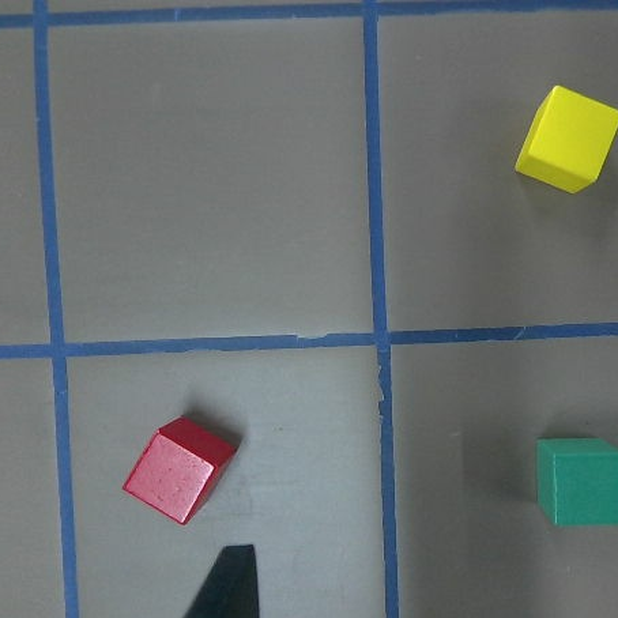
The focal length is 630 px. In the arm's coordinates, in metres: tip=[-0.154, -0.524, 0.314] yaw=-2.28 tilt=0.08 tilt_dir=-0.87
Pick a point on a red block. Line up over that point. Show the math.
Red block: pixel (184, 459)
Where the gripper would land: (407, 395)
Gap right in the image ≈ -0.153 m
Gap up in the image ≈ -0.037 m
Image right, in the arm's axes = (cos(yaw), sin(yaw)) = (cos(-2.28), sin(-2.28)) = (-0.651, -0.759)
Image up, in the arm's axes = (-sin(yaw), cos(yaw)) = (0.759, -0.651)
Move = gap right × image right + gap up × image up = -0.153 × (-0.651, -0.759) + (-0.037) × (0.759, -0.651) = (0.072, 0.140) m
Target = tip + move = (-0.154, -0.524) + (0.072, 0.140) = (-0.082, -0.384) m
Distance to move = √(0.072² + 0.140²) = 0.157 m
Lined up to begin with (within 0.02 m)? 0.157 ≥ 0.02, so no
